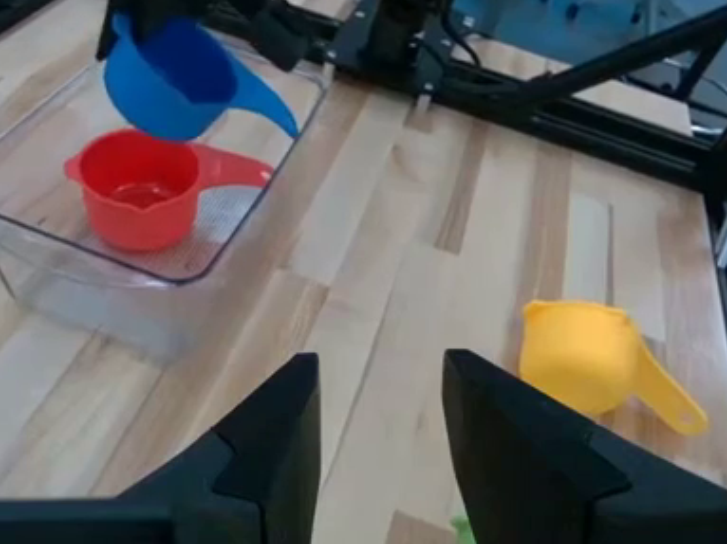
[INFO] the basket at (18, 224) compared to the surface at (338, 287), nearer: the basket at (18, 224)
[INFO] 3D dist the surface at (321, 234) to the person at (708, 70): no person visible
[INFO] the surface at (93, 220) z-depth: 42.7 cm
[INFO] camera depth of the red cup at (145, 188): 47.0 cm
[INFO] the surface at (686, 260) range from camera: 60.3 cm
